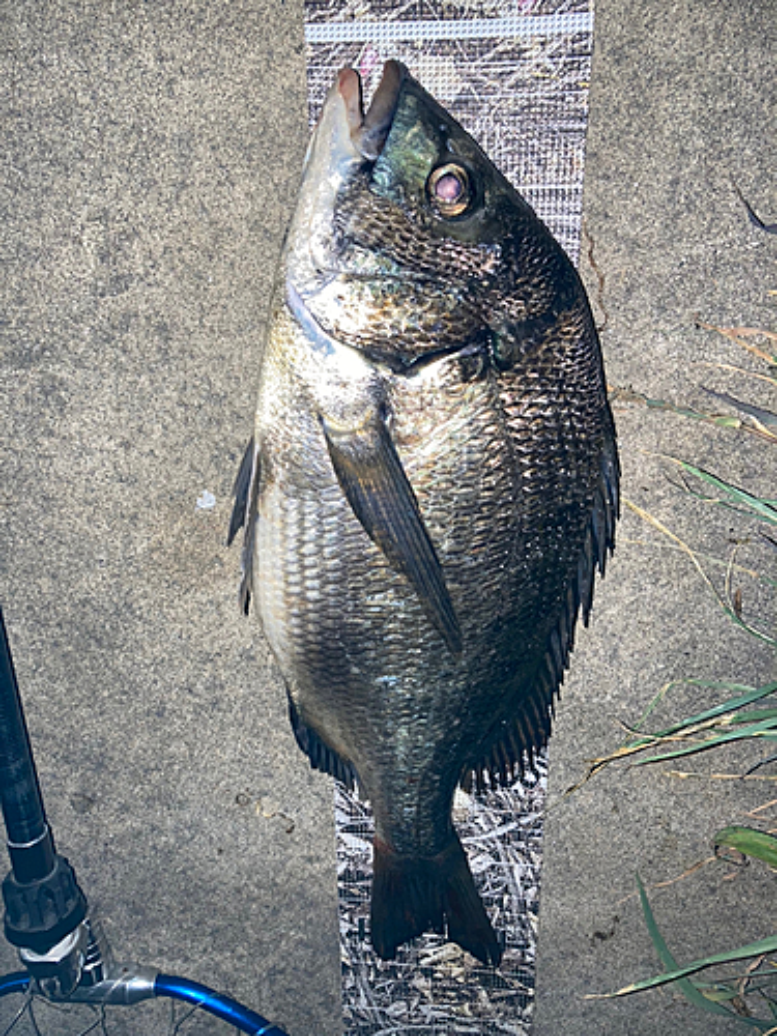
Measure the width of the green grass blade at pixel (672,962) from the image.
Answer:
~0.3 inches
